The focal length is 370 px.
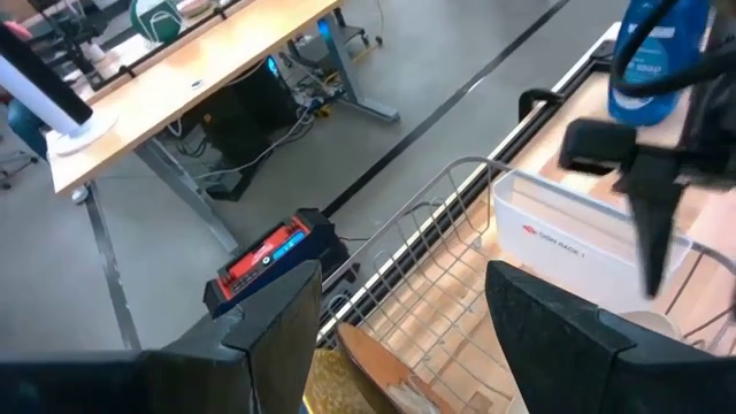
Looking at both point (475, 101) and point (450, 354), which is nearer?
point (450, 354)

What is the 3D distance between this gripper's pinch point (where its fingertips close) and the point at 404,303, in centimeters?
46.0

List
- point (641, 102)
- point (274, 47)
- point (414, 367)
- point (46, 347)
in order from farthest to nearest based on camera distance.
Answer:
point (46, 347) → point (274, 47) → point (641, 102) → point (414, 367)

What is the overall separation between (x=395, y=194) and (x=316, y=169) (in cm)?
59.1

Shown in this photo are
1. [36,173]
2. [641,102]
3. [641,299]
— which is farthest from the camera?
[36,173]

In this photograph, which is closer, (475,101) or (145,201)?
(475,101)

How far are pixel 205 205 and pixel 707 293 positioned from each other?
214.9 centimetres

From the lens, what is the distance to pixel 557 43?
228.1cm

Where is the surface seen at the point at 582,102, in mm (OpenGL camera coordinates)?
(399, 204, -699)

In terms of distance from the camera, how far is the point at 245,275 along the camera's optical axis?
1.317 metres

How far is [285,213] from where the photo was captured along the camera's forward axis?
81.78 inches

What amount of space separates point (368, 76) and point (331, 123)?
54.1cm

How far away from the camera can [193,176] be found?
221.3cm

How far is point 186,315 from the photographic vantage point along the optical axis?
1813 mm

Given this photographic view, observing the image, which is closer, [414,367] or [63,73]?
[414,367]

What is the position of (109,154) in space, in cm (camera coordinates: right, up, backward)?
(-99.7, 21.3, -140.7)

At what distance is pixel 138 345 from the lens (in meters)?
1.783

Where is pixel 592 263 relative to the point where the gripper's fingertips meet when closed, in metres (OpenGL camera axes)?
(0.212, -0.034, -0.260)

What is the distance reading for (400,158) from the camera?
2.071 metres

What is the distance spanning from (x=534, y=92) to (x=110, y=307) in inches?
90.99

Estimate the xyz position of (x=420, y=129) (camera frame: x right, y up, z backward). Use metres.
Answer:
(0.286, 0.474, -2.177)

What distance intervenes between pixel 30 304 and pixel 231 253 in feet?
4.711

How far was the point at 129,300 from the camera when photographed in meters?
2.014

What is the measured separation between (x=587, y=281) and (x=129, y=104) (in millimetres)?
1963

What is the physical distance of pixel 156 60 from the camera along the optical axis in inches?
78.25

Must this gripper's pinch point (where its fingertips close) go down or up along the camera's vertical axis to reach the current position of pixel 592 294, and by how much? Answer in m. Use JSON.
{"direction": "down", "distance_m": 0.073}

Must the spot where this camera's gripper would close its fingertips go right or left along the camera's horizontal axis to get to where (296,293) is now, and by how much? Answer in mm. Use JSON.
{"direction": "left", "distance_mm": 26}
